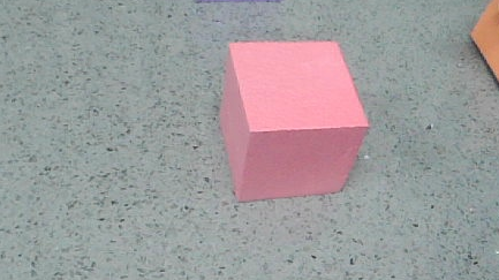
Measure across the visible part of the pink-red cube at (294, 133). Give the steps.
Real size: about 8.1 cm
Edge pixels: (286, 41), (301, 195)
Size in the image = sqrt((301 - 286)^2 + (195 - 41)^2) = 155 px
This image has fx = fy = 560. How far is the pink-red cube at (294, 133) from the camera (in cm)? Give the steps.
Depth = focal length * real size / size in the image = 560 * 8.1 / 155 = 29.3 cm
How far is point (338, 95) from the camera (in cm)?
28.1
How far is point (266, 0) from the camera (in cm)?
39.8
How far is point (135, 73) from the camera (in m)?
0.337
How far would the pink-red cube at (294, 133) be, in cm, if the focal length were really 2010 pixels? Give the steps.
Depth = focal length * real size / size in the image = 2010 * 8.1 / 155 = 105.0 cm
